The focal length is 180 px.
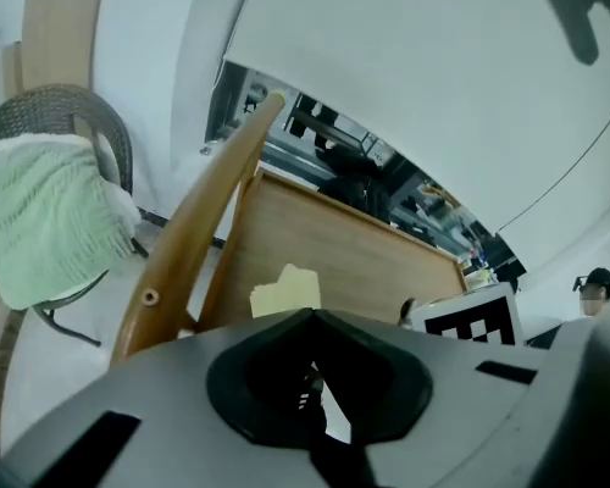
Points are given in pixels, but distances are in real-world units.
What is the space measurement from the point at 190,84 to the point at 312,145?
33.09 inches

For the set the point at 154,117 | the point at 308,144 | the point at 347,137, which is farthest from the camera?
the point at 347,137

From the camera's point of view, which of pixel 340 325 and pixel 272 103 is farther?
pixel 272 103

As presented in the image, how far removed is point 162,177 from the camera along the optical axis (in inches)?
21.15

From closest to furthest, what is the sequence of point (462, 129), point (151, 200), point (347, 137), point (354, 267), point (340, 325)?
point (340, 325) < point (354, 267) < point (462, 129) < point (151, 200) < point (347, 137)

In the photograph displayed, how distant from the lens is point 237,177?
12.9cm

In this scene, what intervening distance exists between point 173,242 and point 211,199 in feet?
0.116

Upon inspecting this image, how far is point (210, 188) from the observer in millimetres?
109

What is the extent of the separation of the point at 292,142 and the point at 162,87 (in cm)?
74.3

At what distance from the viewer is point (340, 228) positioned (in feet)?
1.134

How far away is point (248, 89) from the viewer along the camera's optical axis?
2.587 feet

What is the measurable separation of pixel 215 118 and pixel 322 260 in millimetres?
719

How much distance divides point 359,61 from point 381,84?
0.325ft

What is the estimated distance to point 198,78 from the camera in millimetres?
360

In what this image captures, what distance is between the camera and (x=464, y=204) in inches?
29.42

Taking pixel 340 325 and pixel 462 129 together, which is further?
pixel 462 129

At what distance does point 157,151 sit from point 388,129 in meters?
0.774

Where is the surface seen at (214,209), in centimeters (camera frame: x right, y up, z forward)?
(-5.7, 2.1, 10.8)

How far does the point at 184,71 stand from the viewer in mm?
294

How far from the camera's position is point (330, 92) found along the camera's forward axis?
45.9 cm

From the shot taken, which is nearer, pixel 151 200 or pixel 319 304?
pixel 319 304

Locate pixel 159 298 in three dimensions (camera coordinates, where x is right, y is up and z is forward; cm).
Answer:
(-7.1, -2.8, 7.7)

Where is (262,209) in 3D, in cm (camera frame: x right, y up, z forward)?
(-6.8, 5.5, 28.8)
